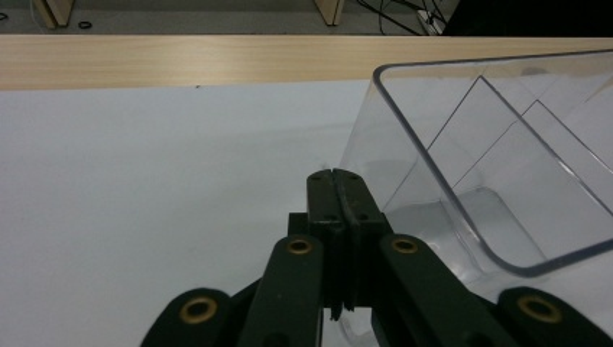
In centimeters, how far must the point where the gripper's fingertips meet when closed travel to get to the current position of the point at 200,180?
9.2

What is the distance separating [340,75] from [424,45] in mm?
127

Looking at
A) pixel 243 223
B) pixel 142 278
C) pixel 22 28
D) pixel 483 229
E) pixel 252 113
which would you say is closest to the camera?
pixel 142 278

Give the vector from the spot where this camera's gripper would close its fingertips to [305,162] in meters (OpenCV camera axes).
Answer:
(-0.010, -0.014, 0.082)

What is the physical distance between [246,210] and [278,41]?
0.201 m

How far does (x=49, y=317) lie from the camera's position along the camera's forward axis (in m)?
0.126

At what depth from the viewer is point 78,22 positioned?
1.298 meters

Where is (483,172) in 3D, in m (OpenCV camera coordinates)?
(0.111, -0.001, 0.196)

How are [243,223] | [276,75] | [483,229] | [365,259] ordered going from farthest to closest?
[276,75] → [483,229] → [243,223] → [365,259]

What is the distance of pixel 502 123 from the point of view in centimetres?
17.3

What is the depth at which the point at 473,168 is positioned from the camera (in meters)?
0.194

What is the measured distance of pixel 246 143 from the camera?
0.643ft

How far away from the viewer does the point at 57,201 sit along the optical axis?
0.506ft

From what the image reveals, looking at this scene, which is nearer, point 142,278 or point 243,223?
point 142,278

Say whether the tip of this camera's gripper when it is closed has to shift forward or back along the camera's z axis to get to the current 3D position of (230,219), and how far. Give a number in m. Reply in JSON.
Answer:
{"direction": "forward", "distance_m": 0.050}

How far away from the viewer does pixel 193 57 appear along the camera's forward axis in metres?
0.269

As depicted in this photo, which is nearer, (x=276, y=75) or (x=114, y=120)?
(x=114, y=120)

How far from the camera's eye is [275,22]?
5.124 ft

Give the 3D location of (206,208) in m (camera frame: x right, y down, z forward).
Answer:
(-0.053, 0.018, 0.165)

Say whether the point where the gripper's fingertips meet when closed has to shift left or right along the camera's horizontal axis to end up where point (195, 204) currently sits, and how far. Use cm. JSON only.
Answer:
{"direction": "left", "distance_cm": 6.8}

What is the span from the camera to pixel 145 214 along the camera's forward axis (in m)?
0.158

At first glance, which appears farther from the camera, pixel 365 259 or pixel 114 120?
pixel 114 120

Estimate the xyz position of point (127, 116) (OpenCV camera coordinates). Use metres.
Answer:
(-0.111, -0.036, 0.193)

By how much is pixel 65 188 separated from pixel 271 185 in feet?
0.344

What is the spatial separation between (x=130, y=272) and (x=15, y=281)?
0.044 m

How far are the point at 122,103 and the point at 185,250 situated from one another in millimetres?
113

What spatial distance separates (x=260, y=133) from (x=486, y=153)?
5.46 inches
